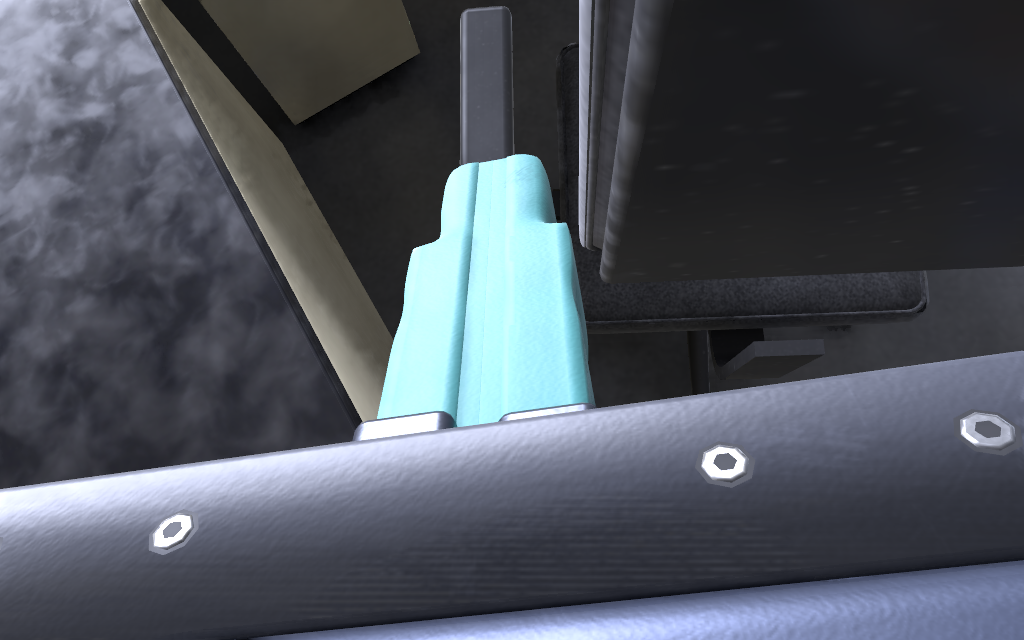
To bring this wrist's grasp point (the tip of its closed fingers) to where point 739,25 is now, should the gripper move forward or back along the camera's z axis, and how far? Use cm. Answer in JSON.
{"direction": "forward", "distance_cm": 5.3}

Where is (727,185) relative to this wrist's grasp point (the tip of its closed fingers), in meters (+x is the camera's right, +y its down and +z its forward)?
(0.105, -0.039, 0.186)

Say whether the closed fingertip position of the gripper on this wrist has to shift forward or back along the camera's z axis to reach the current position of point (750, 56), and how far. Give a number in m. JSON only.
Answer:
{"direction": "forward", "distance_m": 0.070}

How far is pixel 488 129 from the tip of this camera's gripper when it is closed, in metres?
0.65

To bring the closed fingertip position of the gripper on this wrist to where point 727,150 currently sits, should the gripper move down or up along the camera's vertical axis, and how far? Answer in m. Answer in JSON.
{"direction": "up", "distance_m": 0.045}

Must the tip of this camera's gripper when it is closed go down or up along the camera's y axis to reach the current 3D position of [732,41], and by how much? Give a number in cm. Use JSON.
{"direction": "up", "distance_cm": 5.8}

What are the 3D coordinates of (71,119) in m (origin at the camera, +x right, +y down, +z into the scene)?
(-0.355, -0.162, 0.569)

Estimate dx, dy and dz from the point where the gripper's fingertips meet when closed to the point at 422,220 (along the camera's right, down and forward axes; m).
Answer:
(-0.186, -0.183, 1.330)

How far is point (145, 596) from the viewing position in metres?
0.06

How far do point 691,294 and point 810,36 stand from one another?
728 millimetres

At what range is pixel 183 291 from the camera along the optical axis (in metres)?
0.52

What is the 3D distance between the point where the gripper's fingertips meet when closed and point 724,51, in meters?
0.11

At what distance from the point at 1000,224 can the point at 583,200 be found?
24.5cm

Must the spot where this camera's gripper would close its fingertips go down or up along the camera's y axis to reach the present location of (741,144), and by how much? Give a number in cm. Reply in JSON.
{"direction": "up", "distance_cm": 4.6}

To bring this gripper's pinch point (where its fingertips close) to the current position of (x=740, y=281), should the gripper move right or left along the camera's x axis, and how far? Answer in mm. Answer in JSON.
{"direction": "right", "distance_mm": 298}

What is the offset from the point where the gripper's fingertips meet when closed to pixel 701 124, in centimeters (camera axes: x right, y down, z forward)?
(7.4, -4.9, 11.8)

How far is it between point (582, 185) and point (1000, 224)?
0.806ft

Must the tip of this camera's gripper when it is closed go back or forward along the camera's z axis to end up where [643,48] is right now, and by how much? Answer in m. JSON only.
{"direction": "forward", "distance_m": 0.067}

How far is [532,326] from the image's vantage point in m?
0.10

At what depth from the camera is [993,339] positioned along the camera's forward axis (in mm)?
1314
